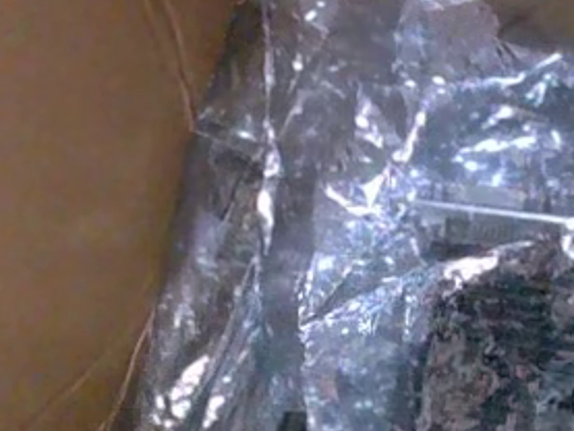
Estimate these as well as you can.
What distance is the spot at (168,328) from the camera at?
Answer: About 303 millimeters
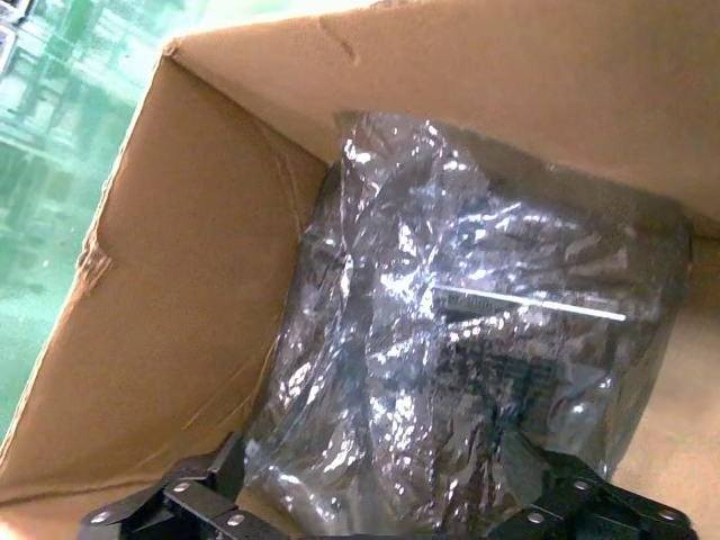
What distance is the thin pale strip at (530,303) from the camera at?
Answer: About 190 millimeters
